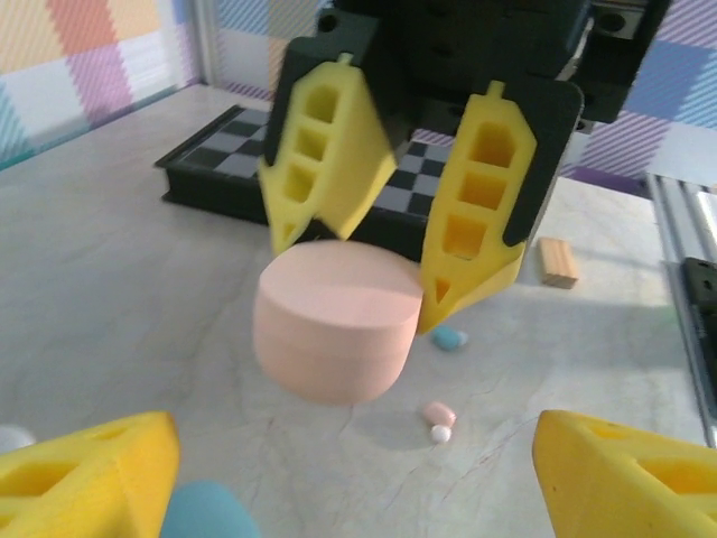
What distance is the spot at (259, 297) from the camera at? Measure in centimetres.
Depth: 10.0 cm.
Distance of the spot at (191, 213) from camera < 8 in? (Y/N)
N
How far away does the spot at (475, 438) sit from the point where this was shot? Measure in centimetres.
29.2 cm, roughly.
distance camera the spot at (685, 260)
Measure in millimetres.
450 mm from the camera.
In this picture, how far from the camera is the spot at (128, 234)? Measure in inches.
I'd estimate 16.6 in.
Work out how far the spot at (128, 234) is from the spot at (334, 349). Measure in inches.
It's about 15.7 in.
